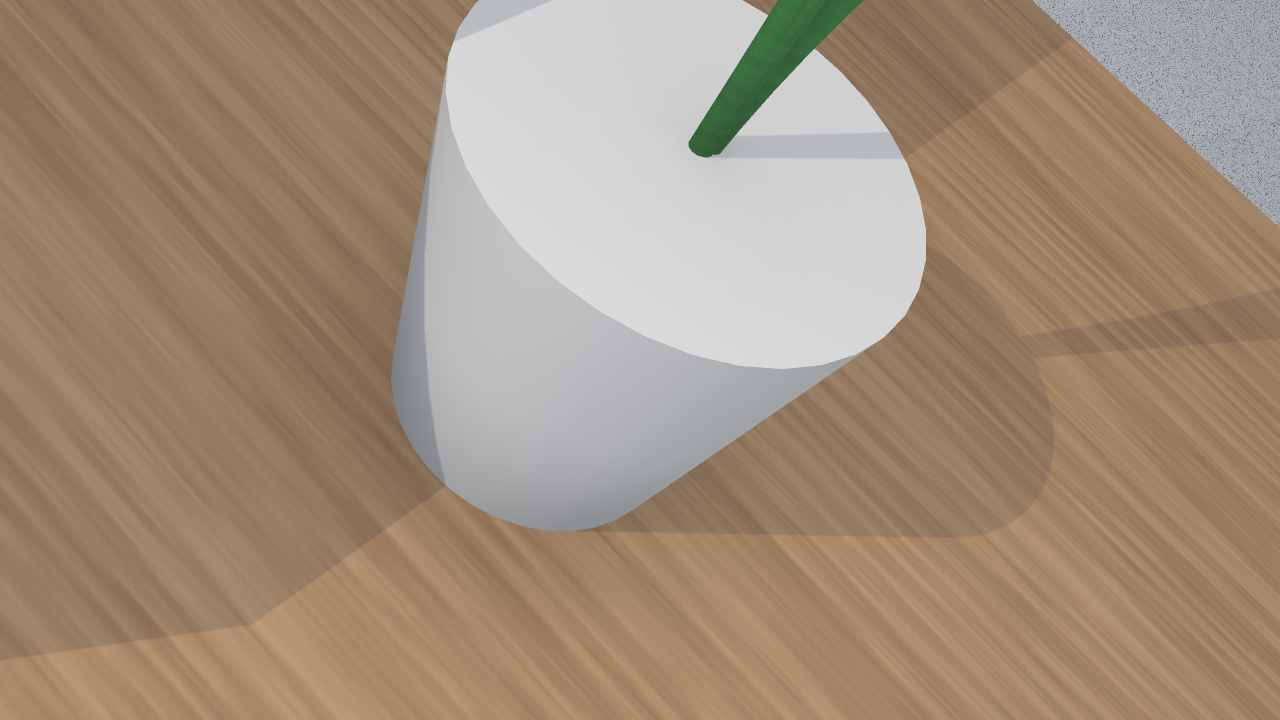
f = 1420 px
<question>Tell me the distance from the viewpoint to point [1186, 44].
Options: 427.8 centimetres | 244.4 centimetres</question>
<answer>244.4 centimetres</answer>
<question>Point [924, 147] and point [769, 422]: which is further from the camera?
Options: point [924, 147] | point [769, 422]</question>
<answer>point [924, 147]</answer>
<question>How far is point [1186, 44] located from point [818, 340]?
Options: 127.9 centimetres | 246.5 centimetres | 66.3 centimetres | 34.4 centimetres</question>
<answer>246.5 centimetres</answer>
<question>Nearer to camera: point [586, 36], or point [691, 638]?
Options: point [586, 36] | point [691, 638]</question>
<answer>point [586, 36]</answer>
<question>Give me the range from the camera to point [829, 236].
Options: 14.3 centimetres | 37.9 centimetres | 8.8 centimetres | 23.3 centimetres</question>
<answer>23.3 centimetres</answer>
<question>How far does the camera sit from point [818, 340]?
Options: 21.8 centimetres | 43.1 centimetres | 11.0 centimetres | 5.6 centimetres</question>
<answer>21.8 centimetres</answer>
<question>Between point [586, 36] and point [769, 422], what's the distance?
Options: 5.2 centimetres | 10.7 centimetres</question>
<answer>10.7 centimetres</answer>
